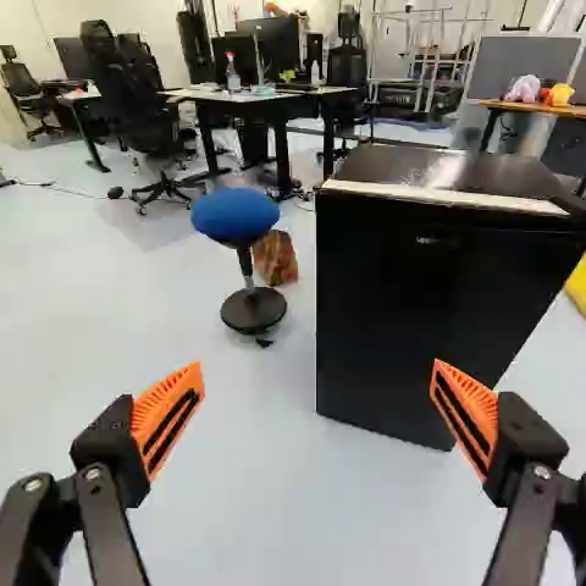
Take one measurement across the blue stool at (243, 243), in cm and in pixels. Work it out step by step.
Physical span ≈ 57.9 cm
Endpoints: (227, 189), (269, 326)
Span in pixels = √((269 − 227)² + (326 − 189)²) = 143 px
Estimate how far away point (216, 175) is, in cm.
325.0
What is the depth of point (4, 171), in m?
3.610
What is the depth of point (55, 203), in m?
2.743
